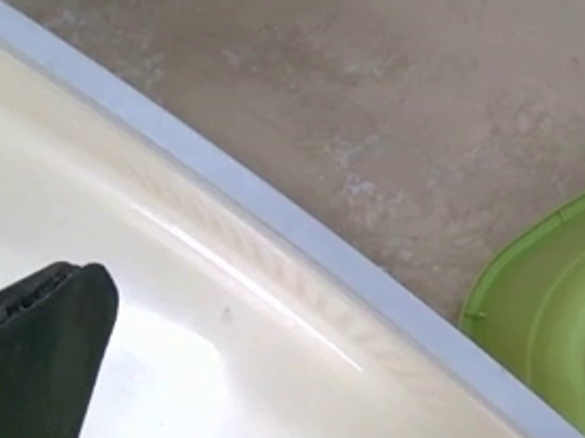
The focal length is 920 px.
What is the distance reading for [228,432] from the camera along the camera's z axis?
0.414m

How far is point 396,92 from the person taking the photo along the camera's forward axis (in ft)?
1.419

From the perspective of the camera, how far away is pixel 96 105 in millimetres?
232

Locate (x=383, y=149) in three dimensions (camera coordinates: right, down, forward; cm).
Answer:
(4.4, -3.3, 42.9)

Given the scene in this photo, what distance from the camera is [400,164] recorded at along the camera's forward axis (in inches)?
16.86

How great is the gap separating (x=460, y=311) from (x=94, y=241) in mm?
168

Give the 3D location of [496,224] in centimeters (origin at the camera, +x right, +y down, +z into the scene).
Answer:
(9.6, 0.2, 42.3)

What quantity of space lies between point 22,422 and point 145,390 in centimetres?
30.1

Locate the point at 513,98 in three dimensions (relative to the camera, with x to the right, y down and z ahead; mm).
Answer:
(107, -58, 431)

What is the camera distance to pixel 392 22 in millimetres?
437

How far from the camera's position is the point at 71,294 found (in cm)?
13.7

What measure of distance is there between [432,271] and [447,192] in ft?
0.123

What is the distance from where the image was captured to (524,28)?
1.428 ft

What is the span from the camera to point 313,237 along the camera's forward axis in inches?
8.90

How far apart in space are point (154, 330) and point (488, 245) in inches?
6.11

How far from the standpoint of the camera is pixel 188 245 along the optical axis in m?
0.425

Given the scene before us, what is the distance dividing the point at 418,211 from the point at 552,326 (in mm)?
95

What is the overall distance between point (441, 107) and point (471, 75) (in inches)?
0.86
